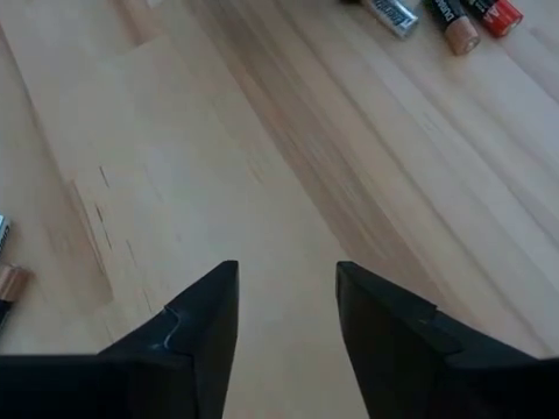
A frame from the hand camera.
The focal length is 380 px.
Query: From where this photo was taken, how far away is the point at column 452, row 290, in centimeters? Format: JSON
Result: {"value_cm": 18.4}
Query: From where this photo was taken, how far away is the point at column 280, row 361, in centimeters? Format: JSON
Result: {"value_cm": 17.2}
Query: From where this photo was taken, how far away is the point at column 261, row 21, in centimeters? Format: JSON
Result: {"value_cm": 23.6}
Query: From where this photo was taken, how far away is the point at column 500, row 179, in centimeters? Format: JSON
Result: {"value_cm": 20.3}
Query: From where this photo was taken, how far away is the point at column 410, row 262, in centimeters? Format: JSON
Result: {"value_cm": 18.8}
